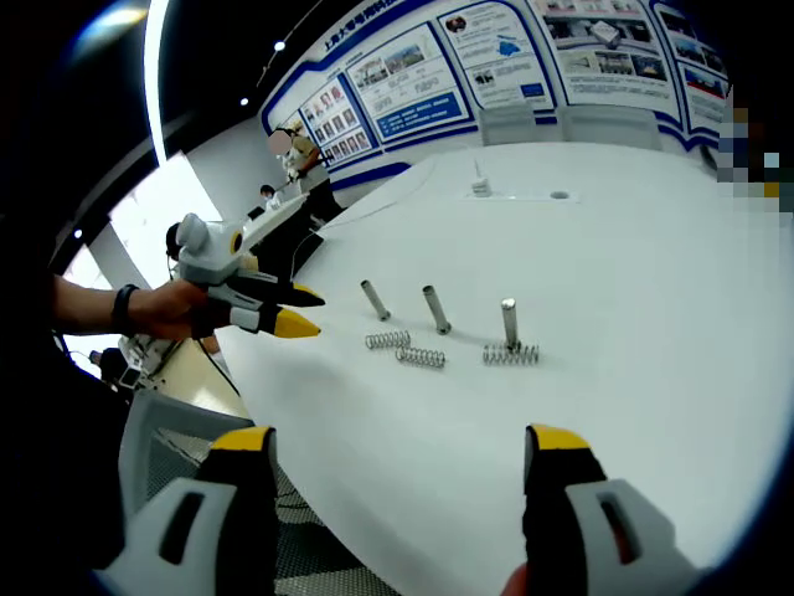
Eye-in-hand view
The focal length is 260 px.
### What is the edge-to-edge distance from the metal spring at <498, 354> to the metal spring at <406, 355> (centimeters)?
3.7

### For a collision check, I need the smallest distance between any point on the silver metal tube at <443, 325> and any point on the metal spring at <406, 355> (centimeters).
2.5

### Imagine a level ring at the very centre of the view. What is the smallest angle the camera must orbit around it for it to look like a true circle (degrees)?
55

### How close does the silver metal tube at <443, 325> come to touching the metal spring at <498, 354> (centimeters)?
4.9

